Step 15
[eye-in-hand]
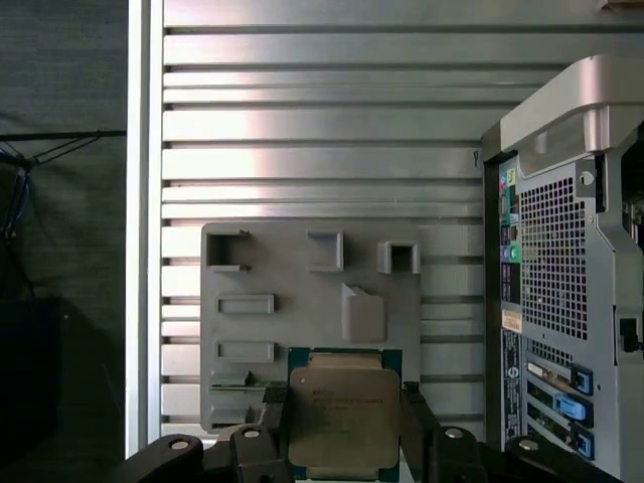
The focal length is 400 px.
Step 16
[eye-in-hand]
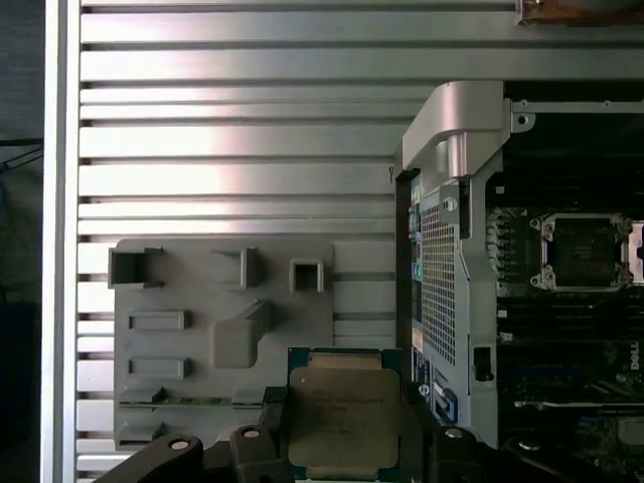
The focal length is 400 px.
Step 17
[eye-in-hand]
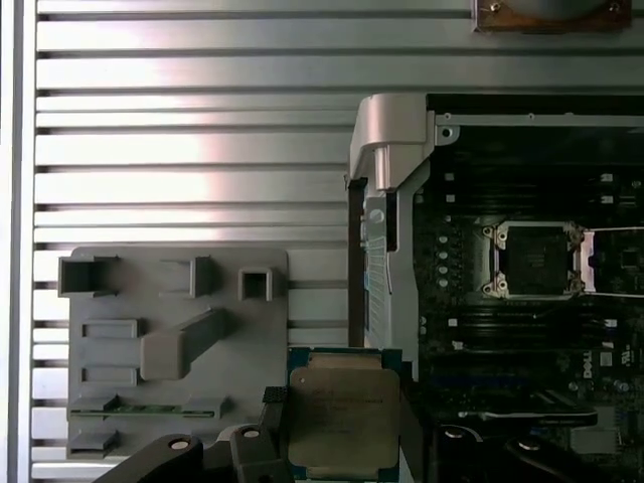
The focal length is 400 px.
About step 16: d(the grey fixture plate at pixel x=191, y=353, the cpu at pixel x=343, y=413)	283 mm
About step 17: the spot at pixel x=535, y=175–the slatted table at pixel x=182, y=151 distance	352 mm
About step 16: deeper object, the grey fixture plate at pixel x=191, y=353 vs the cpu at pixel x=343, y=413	The grey fixture plate
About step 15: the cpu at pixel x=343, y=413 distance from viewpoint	152 mm
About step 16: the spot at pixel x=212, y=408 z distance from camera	392 mm
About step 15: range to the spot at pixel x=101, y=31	1306 mm
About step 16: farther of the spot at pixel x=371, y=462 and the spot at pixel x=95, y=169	The spot at pixel x=95, y=169
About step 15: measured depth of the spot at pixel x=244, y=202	408 mm
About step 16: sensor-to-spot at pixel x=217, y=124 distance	410 mm
